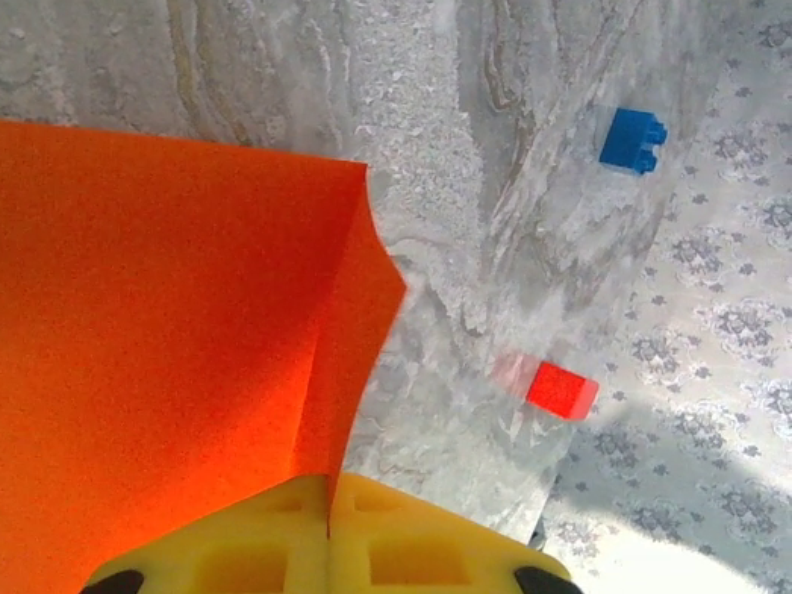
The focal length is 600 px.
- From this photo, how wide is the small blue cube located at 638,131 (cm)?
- I'd say 2.6 cm.
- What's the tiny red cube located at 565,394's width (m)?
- Around 0.028 m, I'd say.
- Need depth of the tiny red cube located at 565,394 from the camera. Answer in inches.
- It's about 15.2 in away.
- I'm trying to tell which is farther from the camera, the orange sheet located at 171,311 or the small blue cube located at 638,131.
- The small blue cube lies farther out.
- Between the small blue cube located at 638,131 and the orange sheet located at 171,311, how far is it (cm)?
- 30.8 cm
